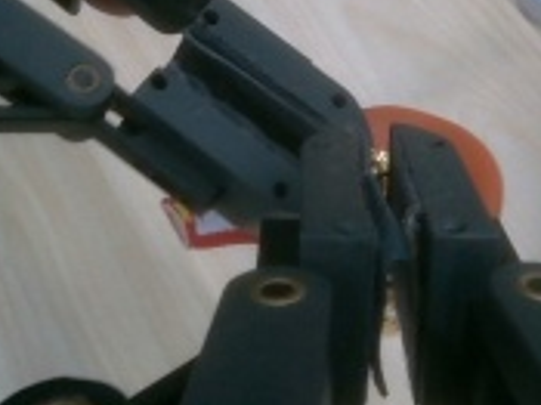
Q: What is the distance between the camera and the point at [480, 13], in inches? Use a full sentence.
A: In camera coordinates, the point at [480, 13] has a depth of 11.8 inches.
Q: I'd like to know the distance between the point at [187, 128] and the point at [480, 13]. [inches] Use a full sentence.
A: The Euclidean distance from the point at [187, 128] to the point at [480, 13] measures 9.1 inches.
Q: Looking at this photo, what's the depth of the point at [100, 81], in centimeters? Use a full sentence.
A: Seen from the camera, the point at [100, 81] lies at a depth of 12.0 centimeters.
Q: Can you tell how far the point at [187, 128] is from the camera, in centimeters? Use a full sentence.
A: Relative to the camera, the point at [187, 128] sits at a depth of 11.4 centimeters.
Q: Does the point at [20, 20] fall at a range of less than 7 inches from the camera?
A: Yes.
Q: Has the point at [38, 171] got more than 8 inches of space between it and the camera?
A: Yes.
